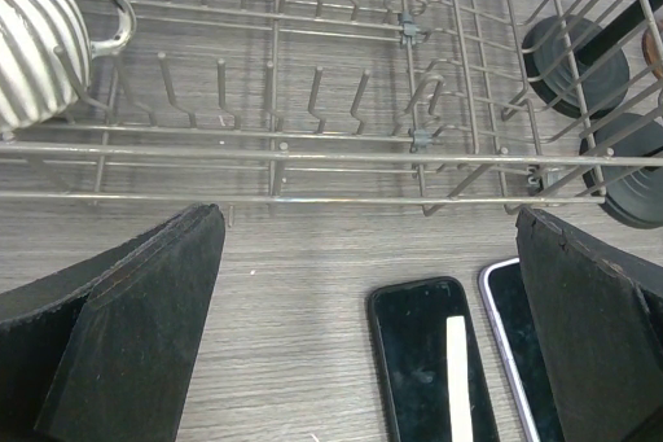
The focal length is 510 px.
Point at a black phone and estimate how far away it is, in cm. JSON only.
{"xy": [434, 363], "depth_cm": 35.7}
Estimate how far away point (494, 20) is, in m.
0.496
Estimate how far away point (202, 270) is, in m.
0.131
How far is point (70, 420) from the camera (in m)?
0.074
